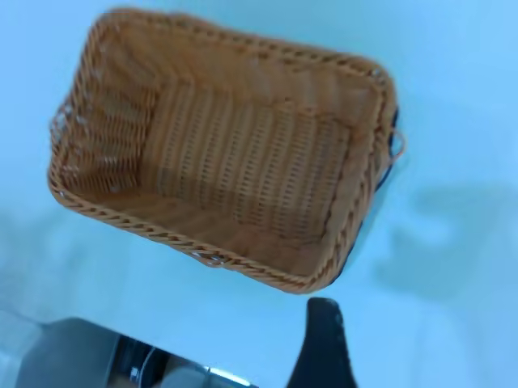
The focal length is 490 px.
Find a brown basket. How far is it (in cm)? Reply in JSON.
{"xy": [235, 162], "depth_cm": 56.8}
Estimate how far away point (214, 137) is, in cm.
57.5
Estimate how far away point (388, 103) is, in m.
0.42
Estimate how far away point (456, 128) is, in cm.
51.6
